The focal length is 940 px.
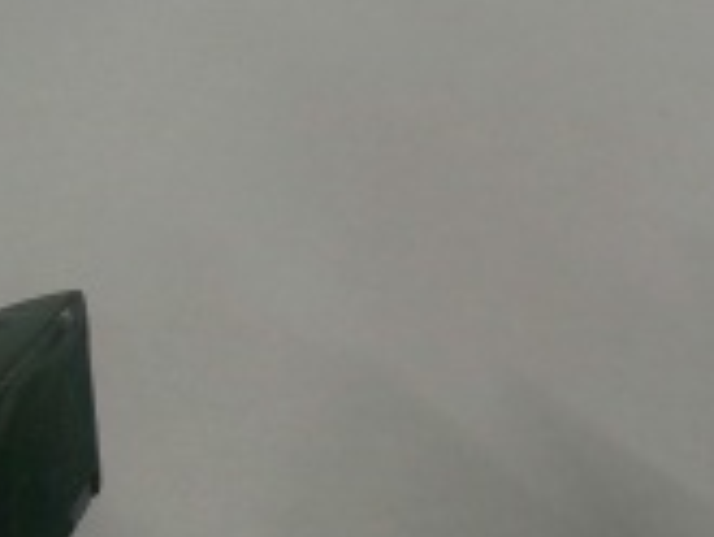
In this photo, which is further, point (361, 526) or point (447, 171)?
point (447, 171)

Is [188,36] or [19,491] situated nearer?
[19,491]

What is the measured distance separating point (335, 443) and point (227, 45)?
0.249 feet

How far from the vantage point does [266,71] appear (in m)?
0.17

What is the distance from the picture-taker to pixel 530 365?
0.458ft

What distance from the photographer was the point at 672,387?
0.450 ft

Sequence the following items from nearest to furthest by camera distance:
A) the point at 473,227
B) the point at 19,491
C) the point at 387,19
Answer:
the point at 19,491, the point at 473,227, the point at 387,19

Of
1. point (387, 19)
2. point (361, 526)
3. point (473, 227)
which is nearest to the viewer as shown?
point (361, 526)

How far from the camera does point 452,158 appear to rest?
15.7 cm

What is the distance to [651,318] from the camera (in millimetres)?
142

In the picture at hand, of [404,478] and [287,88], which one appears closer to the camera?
[404,478]

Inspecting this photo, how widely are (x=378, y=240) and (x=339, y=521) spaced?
0.147 ft

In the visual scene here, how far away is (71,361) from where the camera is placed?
0.294 feet

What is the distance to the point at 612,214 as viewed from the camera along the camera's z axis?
0.15m

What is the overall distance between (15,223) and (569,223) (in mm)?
89

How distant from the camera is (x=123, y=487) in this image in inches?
5.25

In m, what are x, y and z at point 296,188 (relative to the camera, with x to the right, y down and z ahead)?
(-0.010, -0.013, 0.155)

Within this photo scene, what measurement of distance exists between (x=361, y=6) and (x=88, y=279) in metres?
0.07

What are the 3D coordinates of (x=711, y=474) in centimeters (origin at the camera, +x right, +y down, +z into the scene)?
(5.0, 2.9, 13.1)

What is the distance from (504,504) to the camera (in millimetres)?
130

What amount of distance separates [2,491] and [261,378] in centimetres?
6.7

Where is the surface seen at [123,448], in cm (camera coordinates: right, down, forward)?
(-3.4, 2.6, 13.6)

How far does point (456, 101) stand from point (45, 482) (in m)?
0.10
